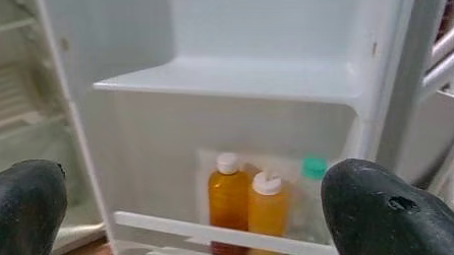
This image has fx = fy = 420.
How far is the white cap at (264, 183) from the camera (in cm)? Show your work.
Real span ≈ 3.8 cm
Edge pixels: (252, 183), (281, 183)
Apparent span = 281 - 252 = 29 px
Depth = focal length · real span / apparent span = 420 · 3.8 / 29 = 55.0 cm
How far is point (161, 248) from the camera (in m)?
0.694
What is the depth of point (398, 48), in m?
0.372
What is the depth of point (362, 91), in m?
0.425
